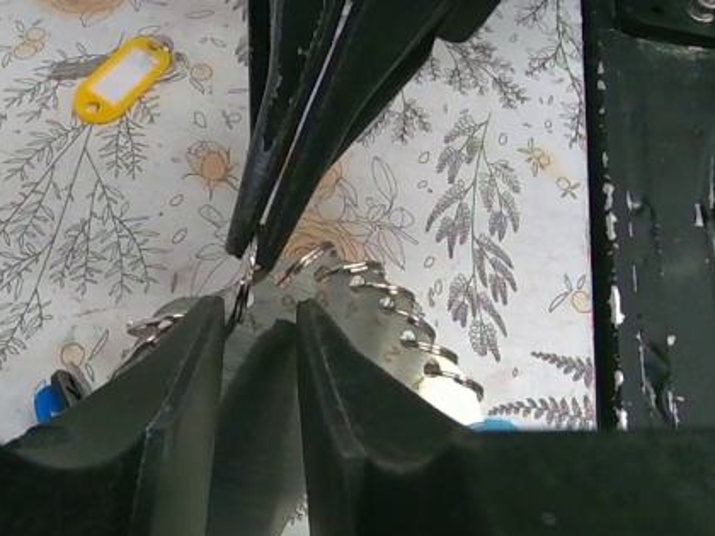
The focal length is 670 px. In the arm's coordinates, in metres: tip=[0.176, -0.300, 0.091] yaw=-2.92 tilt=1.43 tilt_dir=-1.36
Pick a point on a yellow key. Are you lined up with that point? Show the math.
Yellow key: pixel (120, 79)
Spot straight below the gripper: (254, 327)
Gap right in the image ~ -0.056 m
Gap up in the image ~ 0.136 m
Image right, in the arm's axes = (cos(yaw), sin(yaw)) = (cos(-2.92), sin(-2.92)) = (-0.976, -0.220)
Image up, in the arm's axes = (-sin(yaw), cos(yaw)) = (0.220, -0.976)
Move = gap right * image right + gap up * image up = -0.056 * (-0.976, -0.220) + 0.136 * (0.220, -0.976) = (0.085, -0.120) m
Target = tip + move = (0.176, -0.300) + (0.085, -0.120) = (0.261, -0.420) m
Distance to move = sqrt(0.085**2 + (-0.120)**2) = 0.147 m
Lined up (within 0.02 m)? 0.147 >= 0.02, so no
